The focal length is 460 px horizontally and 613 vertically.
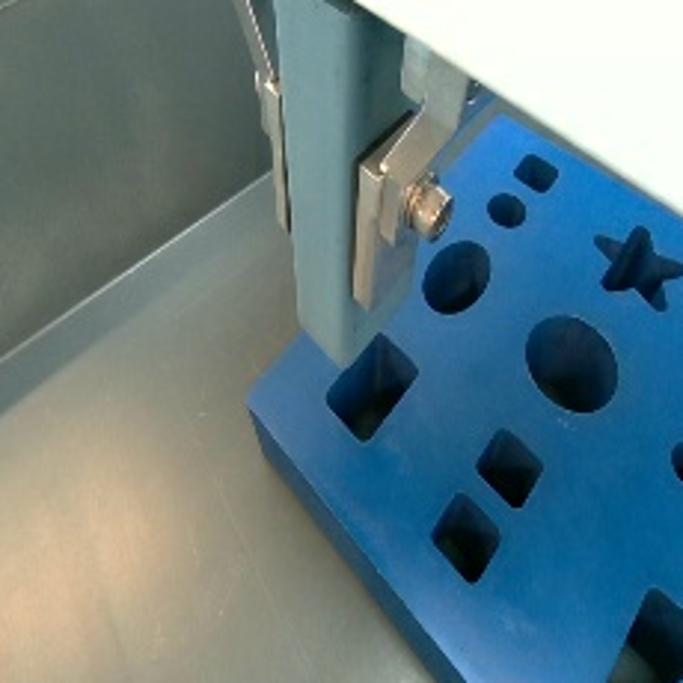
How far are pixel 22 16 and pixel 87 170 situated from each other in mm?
74

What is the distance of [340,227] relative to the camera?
13.3 cm

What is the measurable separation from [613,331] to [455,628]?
0.140 m

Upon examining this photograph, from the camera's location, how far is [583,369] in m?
0.259

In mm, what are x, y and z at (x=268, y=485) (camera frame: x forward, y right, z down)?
(267, -42, 62)

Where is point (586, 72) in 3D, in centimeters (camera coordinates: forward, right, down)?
(6.5, 3.4, -2.8)

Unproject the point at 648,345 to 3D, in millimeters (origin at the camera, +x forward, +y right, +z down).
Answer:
(237, 153, 2)

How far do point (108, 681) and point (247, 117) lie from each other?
0.292 meters

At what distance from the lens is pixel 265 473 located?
27.0 centimetres

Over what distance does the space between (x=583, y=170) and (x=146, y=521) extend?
30.7 centimetres

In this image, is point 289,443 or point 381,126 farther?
point 289,443

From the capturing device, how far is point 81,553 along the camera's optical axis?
0.833 ft

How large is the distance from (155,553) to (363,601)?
116mm

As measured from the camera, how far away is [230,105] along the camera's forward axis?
1.127 feet

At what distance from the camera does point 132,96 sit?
0.303 meters

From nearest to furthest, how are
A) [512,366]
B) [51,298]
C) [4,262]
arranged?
[512,366]
[4,262]
[51,298]

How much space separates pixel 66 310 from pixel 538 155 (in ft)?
1.101

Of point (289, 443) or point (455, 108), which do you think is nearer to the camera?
point (455, 108)

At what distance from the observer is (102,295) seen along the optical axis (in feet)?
1.092

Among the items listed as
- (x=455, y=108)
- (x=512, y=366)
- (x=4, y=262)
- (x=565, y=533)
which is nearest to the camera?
(x=455, y=108)

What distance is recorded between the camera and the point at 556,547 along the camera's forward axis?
19.8 cm

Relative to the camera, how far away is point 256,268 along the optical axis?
33.7 cm

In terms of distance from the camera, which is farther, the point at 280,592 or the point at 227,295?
the point at 227,295
